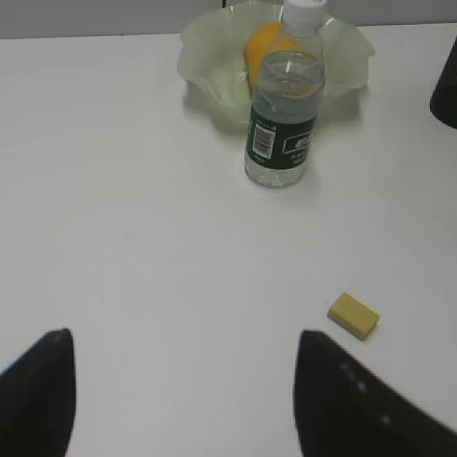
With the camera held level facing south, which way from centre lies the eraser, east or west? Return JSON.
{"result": "west"}
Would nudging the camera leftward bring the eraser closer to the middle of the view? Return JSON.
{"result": "no"}
